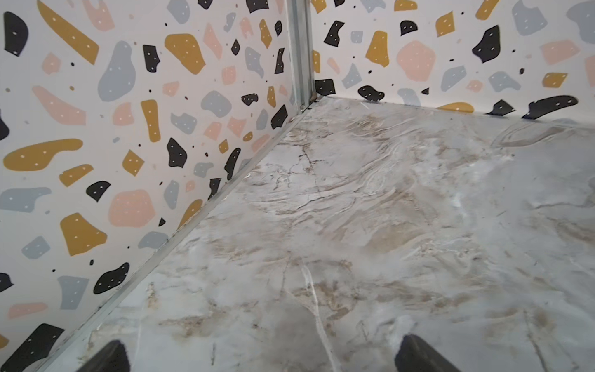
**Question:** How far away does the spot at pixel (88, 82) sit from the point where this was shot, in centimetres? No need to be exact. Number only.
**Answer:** 27

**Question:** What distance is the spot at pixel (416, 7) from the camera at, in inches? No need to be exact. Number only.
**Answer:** 18

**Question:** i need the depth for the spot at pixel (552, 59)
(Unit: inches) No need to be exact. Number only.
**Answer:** 17

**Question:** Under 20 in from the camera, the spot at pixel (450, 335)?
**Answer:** Yes.

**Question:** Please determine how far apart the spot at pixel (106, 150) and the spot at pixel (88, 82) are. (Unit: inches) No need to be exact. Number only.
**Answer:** 3

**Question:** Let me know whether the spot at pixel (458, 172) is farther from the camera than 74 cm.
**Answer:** No.

